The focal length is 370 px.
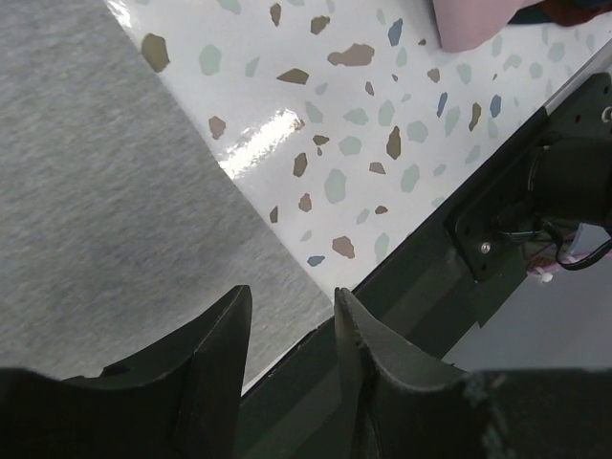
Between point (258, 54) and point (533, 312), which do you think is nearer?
point (258, 54)

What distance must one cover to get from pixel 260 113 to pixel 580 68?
28.5 cm

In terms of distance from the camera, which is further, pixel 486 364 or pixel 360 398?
pixel 486 364

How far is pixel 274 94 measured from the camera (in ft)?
0.650

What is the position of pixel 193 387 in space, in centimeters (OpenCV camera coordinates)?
(-2.3, 3.0, 7.2)

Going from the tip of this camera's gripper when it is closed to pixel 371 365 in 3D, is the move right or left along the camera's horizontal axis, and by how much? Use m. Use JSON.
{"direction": "right", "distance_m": 0.020}

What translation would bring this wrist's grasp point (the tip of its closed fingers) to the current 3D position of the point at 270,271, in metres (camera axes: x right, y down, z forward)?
(-0.017, -0.001, 0.075)

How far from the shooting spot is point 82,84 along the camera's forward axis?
159 millimetres

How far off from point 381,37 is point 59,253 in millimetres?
206

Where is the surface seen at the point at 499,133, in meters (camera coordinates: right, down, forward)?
(0.143, -0.076, 0.283)

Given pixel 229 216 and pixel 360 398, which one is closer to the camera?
pixel 360 398

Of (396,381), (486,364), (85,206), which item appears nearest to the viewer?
(396,381)

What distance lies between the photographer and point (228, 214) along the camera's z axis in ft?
0.666

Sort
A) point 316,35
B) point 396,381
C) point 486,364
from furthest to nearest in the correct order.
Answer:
point 486,364 → point 316,35 → point 396,381

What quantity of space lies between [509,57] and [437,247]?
5.79 inches

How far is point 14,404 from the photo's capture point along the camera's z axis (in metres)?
0.033

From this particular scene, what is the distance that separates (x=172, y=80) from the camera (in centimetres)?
17.5

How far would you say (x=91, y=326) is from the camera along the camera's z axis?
0.185 metres

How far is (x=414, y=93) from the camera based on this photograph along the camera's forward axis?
0.783ft

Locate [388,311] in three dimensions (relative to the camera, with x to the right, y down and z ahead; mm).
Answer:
(56, 57, 271)

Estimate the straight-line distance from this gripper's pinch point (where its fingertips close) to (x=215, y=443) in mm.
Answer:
66

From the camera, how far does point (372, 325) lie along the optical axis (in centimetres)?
10.2

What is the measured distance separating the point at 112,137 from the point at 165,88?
0.034m

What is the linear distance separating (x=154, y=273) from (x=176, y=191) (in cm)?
4.4

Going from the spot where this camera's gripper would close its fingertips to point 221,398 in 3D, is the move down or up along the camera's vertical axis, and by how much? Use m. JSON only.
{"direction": "down", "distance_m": 0.018}

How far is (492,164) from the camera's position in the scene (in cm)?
28.7

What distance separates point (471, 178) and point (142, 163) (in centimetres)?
22.7
